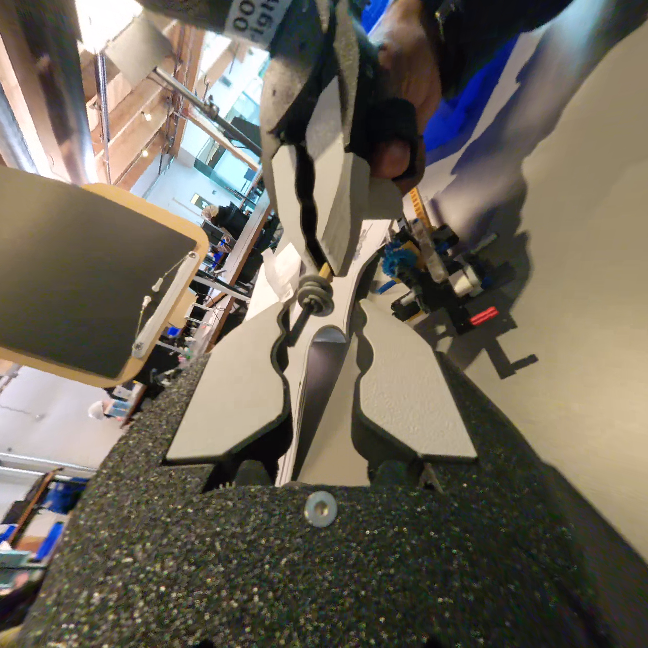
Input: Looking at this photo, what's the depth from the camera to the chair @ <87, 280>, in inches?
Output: 17.9 in
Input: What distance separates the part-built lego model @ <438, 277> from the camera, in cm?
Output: 16.1 cm
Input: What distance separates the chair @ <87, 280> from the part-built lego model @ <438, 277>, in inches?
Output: 21.6 in
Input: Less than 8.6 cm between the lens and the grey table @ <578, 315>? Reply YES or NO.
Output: NO
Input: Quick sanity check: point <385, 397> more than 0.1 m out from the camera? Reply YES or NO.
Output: NO
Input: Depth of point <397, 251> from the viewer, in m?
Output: 0.169 m
